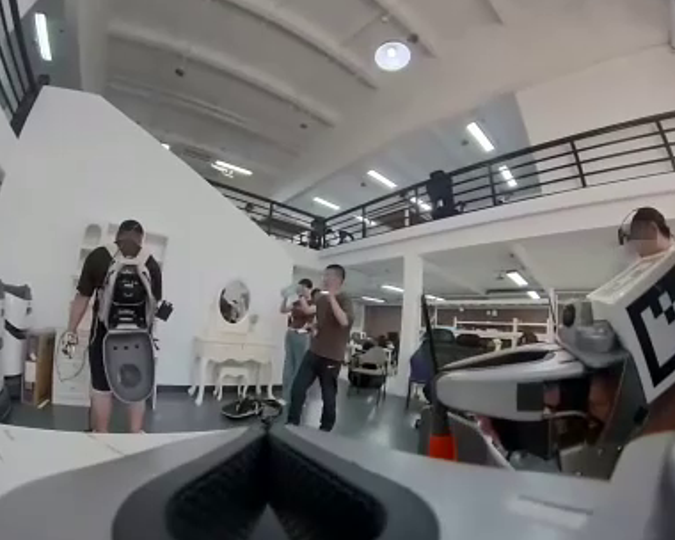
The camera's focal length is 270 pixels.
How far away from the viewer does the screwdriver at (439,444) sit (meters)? About 0.186 meters.
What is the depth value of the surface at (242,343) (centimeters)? Approximately 324.4 centimeters.
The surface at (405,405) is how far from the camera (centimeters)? The camera is 381.0 centimeters from the surface at (405,405).
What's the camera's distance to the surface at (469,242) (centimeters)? Maybe 422.9 centimeters.
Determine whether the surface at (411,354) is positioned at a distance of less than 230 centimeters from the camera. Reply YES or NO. NO
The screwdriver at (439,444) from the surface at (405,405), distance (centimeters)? I get 420.4 centimeters.
